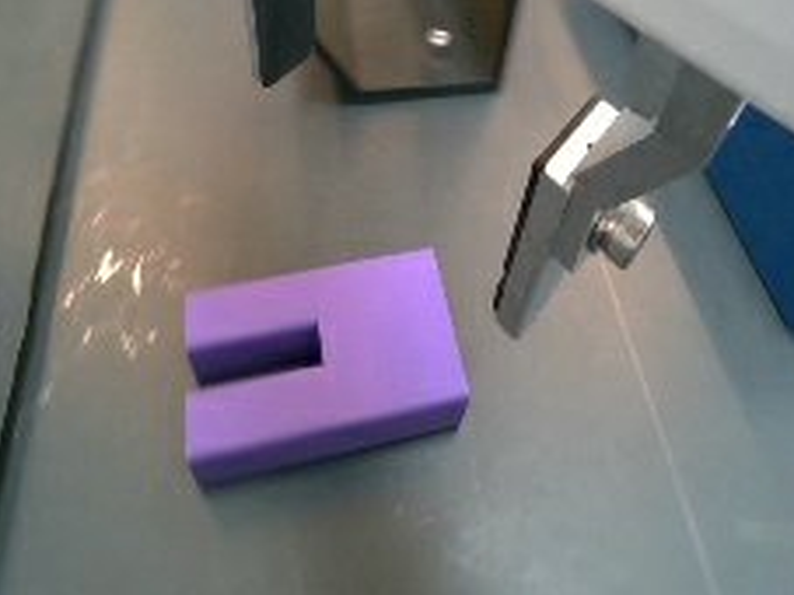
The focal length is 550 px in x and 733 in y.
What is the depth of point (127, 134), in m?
0.28
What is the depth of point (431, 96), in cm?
29.2
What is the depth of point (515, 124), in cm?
28.5
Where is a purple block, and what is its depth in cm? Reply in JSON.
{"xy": [400, 341], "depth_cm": 20.6}
